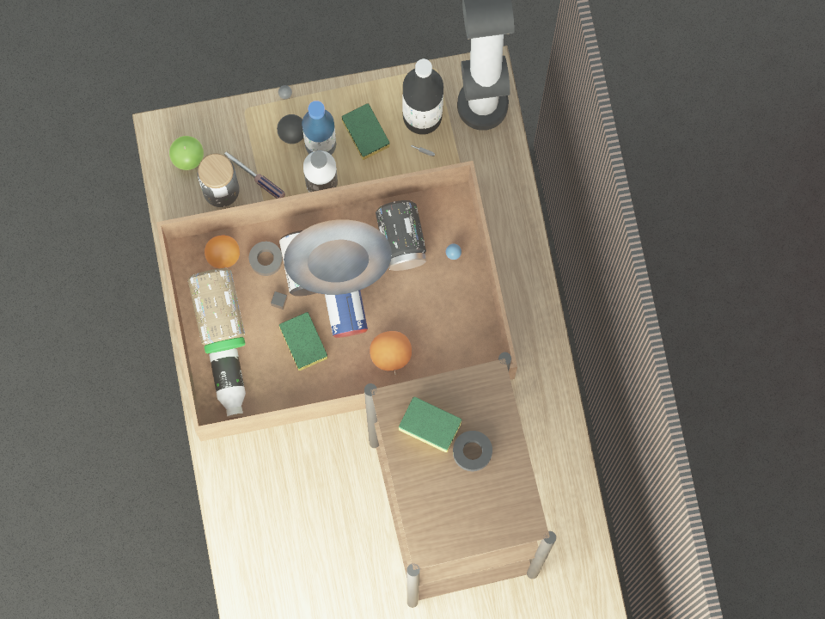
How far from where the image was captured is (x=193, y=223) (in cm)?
448.9

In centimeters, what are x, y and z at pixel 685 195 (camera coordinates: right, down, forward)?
(61.4, -25.6, 541.0)

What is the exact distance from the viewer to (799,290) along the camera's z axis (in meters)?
5.364

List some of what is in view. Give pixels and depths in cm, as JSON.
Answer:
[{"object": "bottle", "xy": [320, 171], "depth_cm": 445.6}]

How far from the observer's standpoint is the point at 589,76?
14.084 feet

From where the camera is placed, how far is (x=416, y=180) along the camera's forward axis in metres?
4.517

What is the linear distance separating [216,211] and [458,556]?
92.2 cm

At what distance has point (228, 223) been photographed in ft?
14.909

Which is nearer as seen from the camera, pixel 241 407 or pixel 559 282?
pixel 241 407

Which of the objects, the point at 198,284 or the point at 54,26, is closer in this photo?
the point at 198,284

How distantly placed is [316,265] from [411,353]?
24.4 centimetres

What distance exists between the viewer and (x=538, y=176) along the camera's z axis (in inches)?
213.30

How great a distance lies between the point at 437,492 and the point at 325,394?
639 mm

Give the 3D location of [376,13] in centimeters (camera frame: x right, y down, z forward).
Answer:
(-8.2, -67.8, 549.9)

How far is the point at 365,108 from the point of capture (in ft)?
15.098

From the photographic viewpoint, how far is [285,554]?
14.590 ft

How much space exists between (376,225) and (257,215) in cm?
23.1
